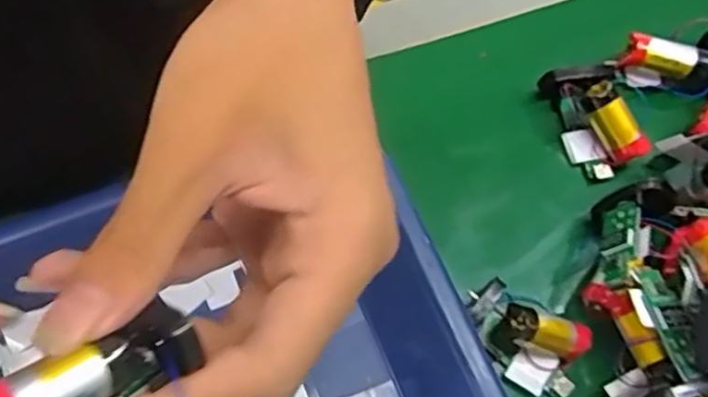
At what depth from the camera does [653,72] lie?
13.96 inches

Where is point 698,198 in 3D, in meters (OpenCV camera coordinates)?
(0.140, 0.001, 0.319)

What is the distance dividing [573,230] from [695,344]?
0.080 metres

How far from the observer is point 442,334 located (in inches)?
11.02

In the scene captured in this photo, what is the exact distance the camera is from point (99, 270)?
6.22 inches

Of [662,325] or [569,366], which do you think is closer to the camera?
[662,325]

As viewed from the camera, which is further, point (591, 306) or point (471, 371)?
point (591, 306)

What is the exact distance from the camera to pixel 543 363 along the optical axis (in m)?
0.302

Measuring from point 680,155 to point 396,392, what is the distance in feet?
0.536

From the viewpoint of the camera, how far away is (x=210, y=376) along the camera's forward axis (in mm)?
162

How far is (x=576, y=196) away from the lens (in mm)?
341

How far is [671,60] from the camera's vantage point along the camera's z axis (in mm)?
346

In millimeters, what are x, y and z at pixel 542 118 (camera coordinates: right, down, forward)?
(87, -37, 354)

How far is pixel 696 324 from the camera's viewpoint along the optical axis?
26.9 centimetres

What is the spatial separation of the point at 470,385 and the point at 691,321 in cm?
8.1

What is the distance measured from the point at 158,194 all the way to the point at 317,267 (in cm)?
4.2

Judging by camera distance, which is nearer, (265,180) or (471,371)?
(265,180)

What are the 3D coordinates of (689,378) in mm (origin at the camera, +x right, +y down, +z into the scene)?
(117, 64, 267)

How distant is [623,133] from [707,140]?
31 mm

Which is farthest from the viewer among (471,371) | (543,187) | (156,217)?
(543,187)

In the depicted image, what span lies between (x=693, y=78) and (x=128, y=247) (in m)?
0.290

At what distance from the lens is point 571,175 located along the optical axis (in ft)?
1.130

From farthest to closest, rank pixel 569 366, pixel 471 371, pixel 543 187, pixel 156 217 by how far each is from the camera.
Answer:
pixel 543 187, pixel 569 366, pixel 471 371, pixel 156 217
